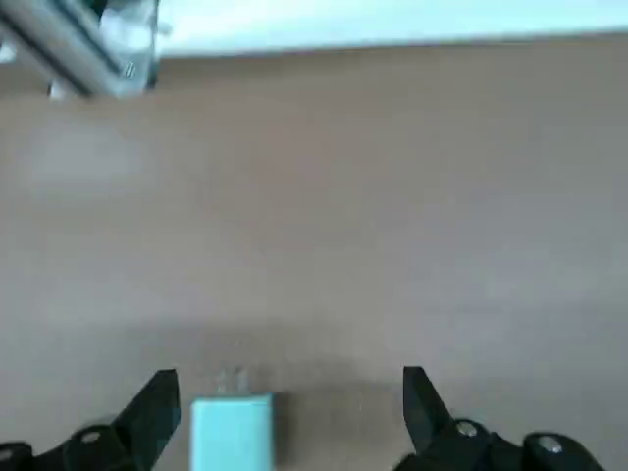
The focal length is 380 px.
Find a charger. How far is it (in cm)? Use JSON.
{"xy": [232, 433], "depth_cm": 20.3}
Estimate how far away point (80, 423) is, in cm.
23.4
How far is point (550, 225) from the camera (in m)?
0.247
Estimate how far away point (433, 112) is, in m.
0.271
